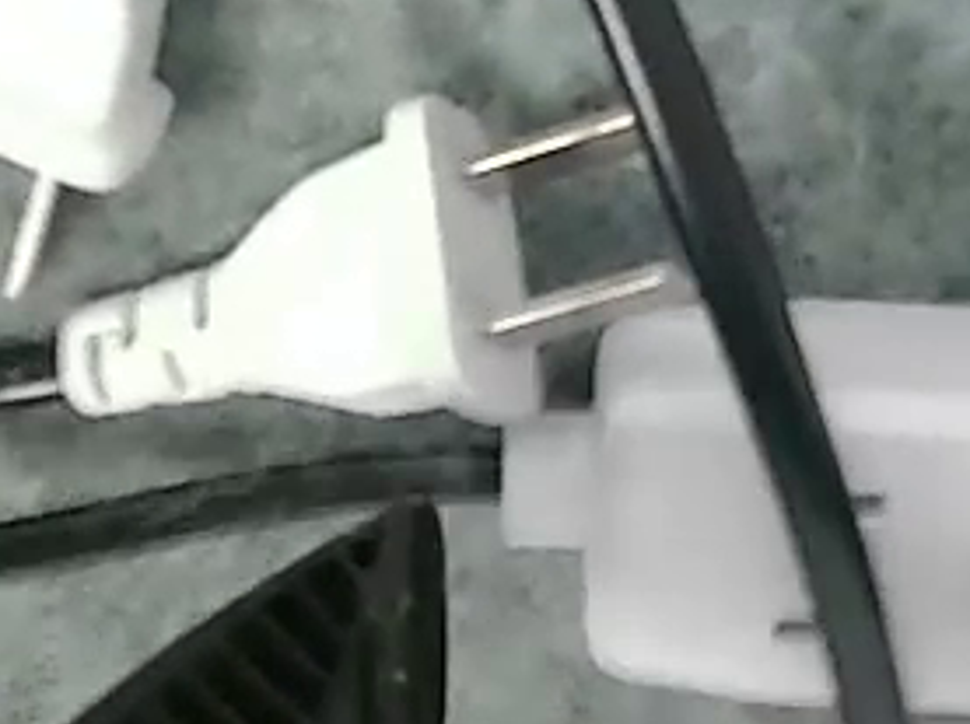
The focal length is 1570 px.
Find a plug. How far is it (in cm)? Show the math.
Position in the image: (372, 295)
Edges: (369, 415), (374, 146)
Apparent size = √((374 − 369)² + (415 − 146)²) = 269 px
Real size ≈ 2.2 cm
Depth = focal length × real size / apparent size = 1570 × 2.2 / 269 = 12.8 cm
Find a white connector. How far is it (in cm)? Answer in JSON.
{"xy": [5, 15], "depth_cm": 11.6}
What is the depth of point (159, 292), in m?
0.131
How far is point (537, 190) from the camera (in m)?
0.131
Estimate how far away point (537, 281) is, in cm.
13.4
